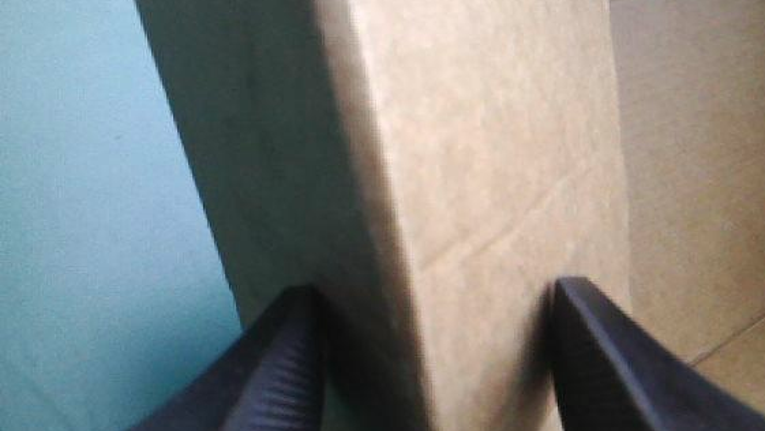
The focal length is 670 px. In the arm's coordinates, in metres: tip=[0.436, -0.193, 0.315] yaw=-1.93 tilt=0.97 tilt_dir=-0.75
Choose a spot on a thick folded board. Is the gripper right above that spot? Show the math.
Thick folded board: pixel (477, 105)
Spot straight below the gripper: (440, 330)
Error right in the image ≈ -0.007 m (measured in the arm's xy plane; from this camera angle, the point appears right of the landing spot)
Error up in the image ≈ 0.029 m
Image right, in the arm's axes = (cos(yaw), sin(yaw)) = (cos(-1.93), sin(-1.93)) = (-0.352, -0.936)
Image up, in the arm's axes = (-sin(yaw), cos(yaw)) = (0.936, -0.352)
Move = error right * image right + error up * image up = -0.007 * (-0.352, -0.936) + 0.029 * (0.936, -0.352) = (0.030, -0.004) m
Target = tip + move = (0.436, -0.193) + (0.030, -0.004) = (0.466, -0.197) m
Length of the move = sqrt(0.030^2 + (-0.004)^2) = 0.030 m
Lined up (within 0.02 m)? 0.030 >= 0.02, so no
